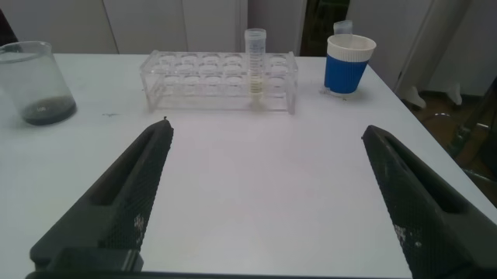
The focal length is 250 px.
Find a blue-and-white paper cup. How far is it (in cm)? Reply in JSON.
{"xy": [351, 60], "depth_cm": 40.6}
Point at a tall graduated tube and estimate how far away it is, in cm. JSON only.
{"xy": [254, 34], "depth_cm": 35.6}
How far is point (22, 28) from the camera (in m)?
1.136
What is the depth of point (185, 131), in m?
0.375
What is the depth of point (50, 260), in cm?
6.2
